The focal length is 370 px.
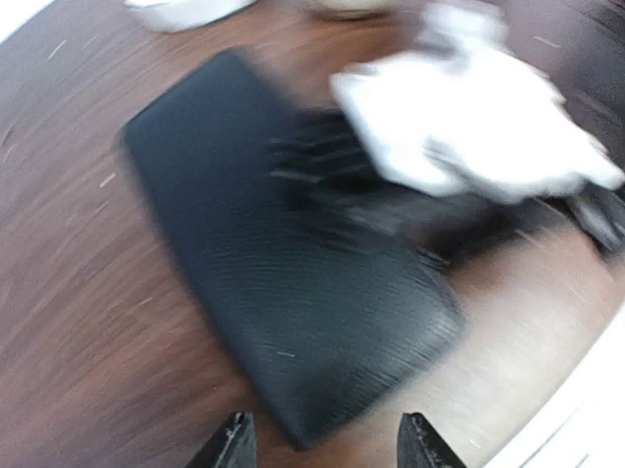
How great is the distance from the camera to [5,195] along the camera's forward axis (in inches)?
9.77

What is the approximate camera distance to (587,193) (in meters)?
0.093

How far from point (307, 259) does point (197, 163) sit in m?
0.082

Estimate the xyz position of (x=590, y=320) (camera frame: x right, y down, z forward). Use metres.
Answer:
(0.166, 0.051, 0.172)

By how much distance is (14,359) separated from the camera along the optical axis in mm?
195

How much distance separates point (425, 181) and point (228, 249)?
116 millimetres

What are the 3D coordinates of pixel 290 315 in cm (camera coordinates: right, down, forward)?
(-1.0, 3.6, 16.0)

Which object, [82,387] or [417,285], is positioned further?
[82,387]

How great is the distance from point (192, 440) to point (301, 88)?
0.770 feet

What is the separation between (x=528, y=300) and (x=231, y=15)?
0.325 meters

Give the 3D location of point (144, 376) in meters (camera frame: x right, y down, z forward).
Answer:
(-0.097, 0.082, 0.186)

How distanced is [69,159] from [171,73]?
0.110 meters

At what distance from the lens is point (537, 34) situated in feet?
0.838

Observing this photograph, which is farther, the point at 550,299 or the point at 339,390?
the point at 550,299

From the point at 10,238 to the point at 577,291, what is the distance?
411 mm

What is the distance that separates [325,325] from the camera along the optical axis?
0.156 m

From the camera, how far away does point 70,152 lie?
253 millimetres

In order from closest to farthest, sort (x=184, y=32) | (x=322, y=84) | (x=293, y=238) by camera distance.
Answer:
(x=293, y=238) < (x=322, y=84) < (x=184, y=32)

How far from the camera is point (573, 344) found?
0.169 meters

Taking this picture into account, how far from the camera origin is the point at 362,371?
0.484ft

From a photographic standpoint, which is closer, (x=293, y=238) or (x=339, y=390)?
(x=339, y=390)

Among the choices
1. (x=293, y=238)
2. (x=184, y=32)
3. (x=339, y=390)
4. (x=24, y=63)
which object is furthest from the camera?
(x=24, y=63)

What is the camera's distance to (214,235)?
0.178m
